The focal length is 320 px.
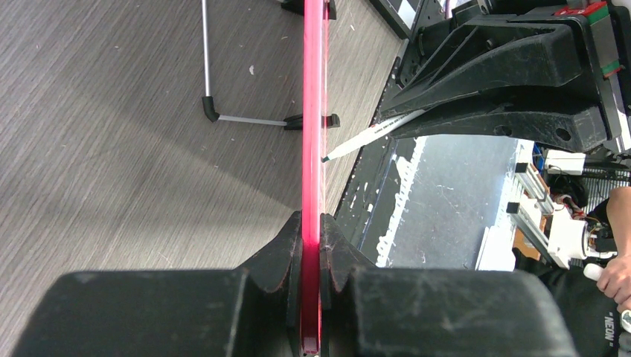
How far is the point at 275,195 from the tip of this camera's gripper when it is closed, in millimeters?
235

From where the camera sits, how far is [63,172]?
0.26 meters

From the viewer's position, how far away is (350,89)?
45.7 centimetres

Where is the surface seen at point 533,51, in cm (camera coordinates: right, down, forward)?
(9.3, -5.5, 13.6)

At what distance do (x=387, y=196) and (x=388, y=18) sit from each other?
27.6cm

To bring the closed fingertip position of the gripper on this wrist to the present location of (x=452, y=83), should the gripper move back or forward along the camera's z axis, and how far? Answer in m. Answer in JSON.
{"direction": "forward", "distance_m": 0.032}

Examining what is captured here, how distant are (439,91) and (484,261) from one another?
0.65 m

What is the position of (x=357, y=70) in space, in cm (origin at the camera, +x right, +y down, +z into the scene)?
(6.1, -16.0, 46.6)

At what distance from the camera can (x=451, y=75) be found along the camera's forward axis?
0.18 meters

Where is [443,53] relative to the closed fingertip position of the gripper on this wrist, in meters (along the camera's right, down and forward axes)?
(0.090, -0.104, 0.068)

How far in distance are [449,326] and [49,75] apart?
0.33m

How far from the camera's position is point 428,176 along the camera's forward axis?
22.79 inches

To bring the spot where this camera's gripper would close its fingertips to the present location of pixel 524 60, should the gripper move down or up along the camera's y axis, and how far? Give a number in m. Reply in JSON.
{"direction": "up", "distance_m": 0.071}

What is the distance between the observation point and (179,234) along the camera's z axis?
31.3 centimetres

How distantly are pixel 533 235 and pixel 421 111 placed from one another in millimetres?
855

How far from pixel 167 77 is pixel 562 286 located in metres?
1.10

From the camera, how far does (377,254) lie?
49.2 cm

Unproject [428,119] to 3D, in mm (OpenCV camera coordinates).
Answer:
(75, -40, 212)

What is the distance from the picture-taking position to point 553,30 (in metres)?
0.13

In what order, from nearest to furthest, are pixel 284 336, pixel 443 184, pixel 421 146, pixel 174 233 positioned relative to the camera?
pixel 284 336
pixel 174 233
pixel 421 146
pixel 443 184

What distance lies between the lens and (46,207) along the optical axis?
9.89 inches

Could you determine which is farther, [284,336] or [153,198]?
[153,198]

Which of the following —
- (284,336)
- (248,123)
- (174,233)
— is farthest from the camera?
(248,123)

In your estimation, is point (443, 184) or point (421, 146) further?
point (443, 184)

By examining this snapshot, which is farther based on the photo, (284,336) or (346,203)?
(346,203)

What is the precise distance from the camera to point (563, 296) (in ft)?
2.89

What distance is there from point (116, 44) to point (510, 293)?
0.34 m
